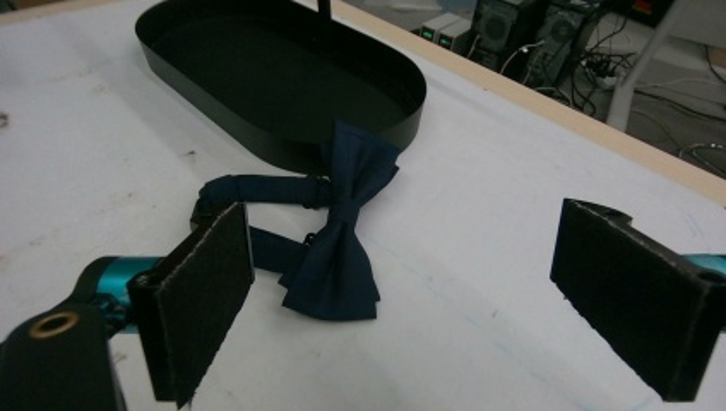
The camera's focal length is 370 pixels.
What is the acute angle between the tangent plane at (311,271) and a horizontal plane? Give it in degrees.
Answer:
29°
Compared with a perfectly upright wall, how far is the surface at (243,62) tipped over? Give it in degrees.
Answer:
89°
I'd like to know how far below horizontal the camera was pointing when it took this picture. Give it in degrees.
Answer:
48°
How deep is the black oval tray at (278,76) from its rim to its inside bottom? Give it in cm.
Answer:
2.9 centimeters
